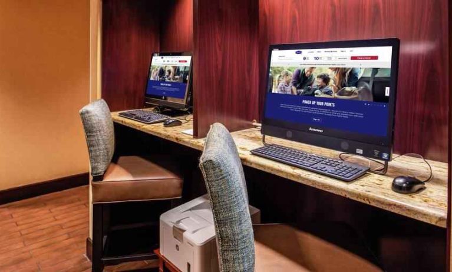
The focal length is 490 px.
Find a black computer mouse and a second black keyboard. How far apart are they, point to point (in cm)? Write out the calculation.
Black computer mouse: pixel (407, 185), depth ≈ 154.3 cm
Second black keyboard: pixel (312, 162), depth ≈ 179.2 cm
Difference in the image plane ≈ 26.3 cm
Depth difference = 179.2 - 154.3 = 24.9 cm
Total distance = √(difference in the image plane² + depth difference²) = √(26.3² + 24.9²) = 36.2 cm
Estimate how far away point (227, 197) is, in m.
1.433
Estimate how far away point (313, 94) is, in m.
2.001
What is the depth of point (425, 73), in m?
1.925
